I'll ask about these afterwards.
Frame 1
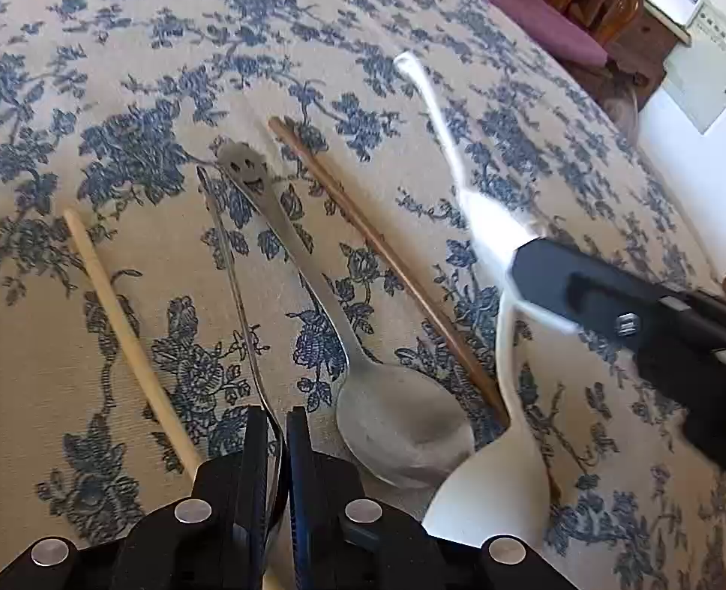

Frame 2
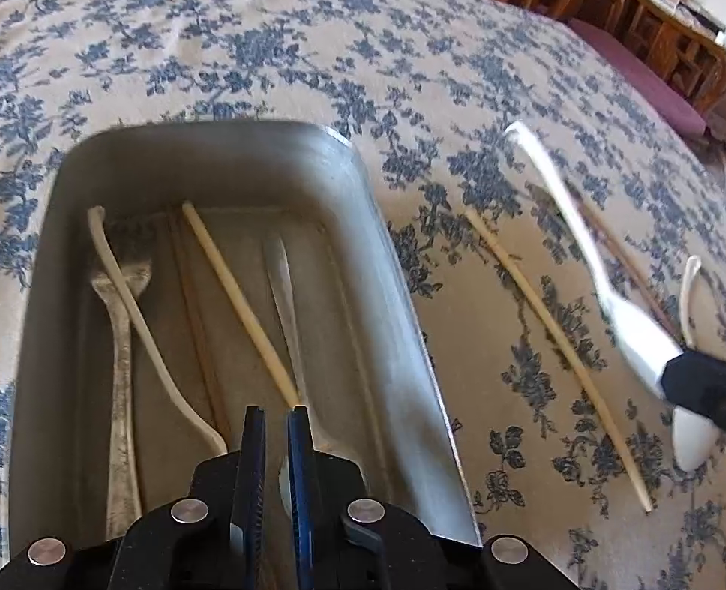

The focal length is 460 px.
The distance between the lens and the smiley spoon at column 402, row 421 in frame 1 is 5.8 inches.
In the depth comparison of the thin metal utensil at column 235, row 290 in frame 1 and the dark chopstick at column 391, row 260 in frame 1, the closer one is the thin metal utensil.
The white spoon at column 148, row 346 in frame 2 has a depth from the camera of 6.2 inches.
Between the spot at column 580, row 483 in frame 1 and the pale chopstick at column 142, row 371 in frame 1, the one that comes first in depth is the pale chopstick at column 142, row 371 in frame 1.
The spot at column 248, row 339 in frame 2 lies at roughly 7.2 inches from the camera.
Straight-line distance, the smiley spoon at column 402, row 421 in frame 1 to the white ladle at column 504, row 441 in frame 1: 1.4 inches.
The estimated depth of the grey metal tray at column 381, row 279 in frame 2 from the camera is 6.6 inches.
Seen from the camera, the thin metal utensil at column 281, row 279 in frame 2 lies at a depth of 8.0 inches.
